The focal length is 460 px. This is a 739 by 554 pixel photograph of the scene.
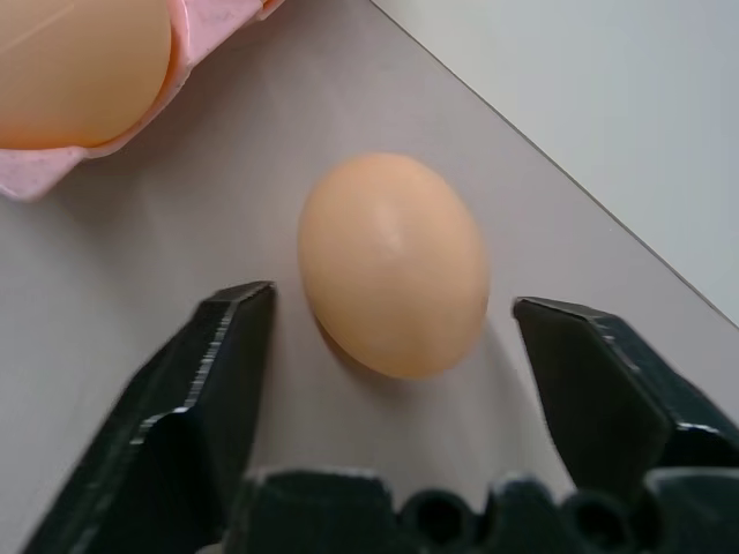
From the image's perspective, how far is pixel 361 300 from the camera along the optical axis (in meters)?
0.091

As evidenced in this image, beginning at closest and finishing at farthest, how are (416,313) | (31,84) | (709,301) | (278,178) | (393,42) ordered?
1. (31,84)
2. (416,313)
3. (278,178)
4. (393,42)
5. (709,301)

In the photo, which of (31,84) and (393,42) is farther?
(393,42)

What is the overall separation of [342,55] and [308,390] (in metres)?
0.105

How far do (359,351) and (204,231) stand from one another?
0.045 m

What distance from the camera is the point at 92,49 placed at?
6.9 centimetres

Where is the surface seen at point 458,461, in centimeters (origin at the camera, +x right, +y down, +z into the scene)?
(2.4, 4.7, 11.4)

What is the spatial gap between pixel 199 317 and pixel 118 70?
4.2cm

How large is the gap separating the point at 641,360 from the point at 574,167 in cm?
13.8

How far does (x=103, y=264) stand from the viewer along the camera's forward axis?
9.5 centimetres

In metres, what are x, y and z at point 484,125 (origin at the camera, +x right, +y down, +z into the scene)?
(0.045, -0.055, 0.167)

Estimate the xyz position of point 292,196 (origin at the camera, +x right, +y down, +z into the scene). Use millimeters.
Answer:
(-18, -20, 117)

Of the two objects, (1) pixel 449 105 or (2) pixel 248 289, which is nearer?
(2) pixel 248 289

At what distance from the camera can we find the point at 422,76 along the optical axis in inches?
6.27

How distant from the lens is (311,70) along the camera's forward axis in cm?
13.5

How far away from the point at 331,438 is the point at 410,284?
41mm

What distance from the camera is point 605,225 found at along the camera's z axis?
7.16 inches

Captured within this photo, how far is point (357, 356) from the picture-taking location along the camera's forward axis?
3.97 inches

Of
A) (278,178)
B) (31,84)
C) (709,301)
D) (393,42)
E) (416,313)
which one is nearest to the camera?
(31,84)

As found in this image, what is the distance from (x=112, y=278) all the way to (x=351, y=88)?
90mm

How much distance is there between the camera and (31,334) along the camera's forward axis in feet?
0.285

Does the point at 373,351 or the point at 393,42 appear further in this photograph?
the point at 393,42

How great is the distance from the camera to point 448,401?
11.8cm
